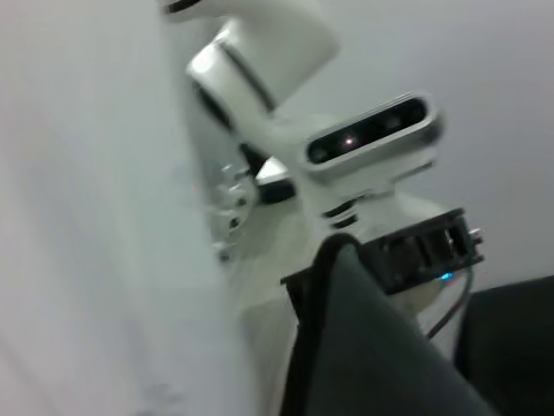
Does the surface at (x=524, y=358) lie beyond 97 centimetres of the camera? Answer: No
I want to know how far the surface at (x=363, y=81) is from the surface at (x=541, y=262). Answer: 26.4 centimetres
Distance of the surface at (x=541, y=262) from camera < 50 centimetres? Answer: No
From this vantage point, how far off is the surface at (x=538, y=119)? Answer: 67.2 centimetres
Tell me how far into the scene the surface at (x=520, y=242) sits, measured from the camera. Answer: 72.0 centimetres
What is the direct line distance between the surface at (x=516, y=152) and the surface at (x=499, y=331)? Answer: 17.6 centimetres
